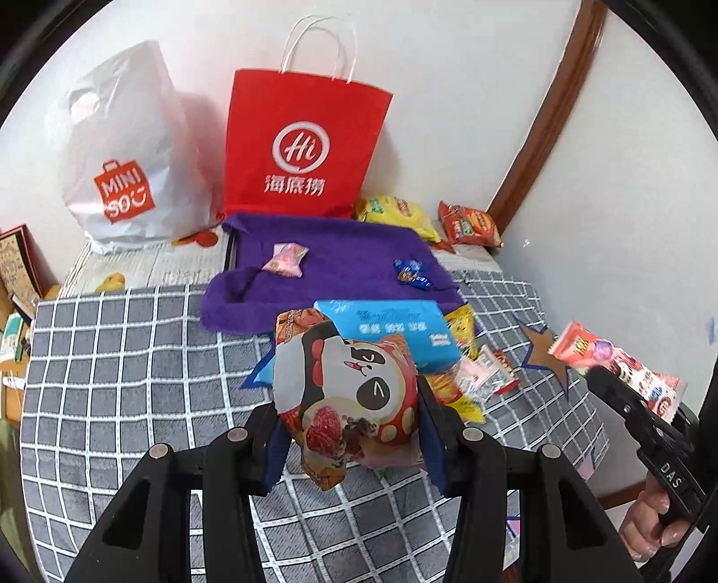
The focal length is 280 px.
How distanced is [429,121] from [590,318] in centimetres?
56.3

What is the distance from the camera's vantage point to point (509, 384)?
12.85 inches

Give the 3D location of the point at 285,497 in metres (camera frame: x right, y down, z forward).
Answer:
(-0.059, 0.160, 0.192)

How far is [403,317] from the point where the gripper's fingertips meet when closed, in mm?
181

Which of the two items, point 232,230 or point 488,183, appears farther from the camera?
point 488,183

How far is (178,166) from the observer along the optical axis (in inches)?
11.19

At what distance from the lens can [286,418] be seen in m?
0.083

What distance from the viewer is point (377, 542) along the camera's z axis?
0.185m

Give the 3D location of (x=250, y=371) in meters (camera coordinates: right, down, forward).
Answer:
(-0.109, 0.063, 0.272)

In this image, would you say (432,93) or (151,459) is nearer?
(151,459)

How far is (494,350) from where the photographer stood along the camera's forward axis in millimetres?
374

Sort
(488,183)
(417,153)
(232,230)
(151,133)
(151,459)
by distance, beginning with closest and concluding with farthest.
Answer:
(151,459), (151,133), (232,230), (417,153), (488,183)

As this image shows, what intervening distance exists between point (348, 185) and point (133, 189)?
34.0 centimetres

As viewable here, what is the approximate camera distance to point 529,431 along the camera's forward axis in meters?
0.297

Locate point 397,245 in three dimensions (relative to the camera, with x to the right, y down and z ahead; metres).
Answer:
(0.081, -0.122, 0.497)

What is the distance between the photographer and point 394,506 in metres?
0.209

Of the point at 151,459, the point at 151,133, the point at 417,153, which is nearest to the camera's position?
the point at 151,459

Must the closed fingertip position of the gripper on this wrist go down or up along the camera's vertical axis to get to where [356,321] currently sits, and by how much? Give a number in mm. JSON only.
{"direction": "up", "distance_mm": 25}

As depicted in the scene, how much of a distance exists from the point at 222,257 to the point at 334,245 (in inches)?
7.24

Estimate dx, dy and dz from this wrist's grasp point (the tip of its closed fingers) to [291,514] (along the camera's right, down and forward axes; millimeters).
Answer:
(-52, 137, 52)

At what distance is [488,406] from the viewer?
12.60 inches

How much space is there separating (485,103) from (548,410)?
2.045 ft

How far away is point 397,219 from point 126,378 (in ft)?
1.686

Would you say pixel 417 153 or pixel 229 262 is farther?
pixel 417 153

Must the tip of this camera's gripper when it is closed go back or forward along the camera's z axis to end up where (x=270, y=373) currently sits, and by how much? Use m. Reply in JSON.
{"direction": "forward", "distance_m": 0.146}

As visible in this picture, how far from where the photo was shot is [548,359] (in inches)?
16.05

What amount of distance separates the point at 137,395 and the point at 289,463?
17.1 cm
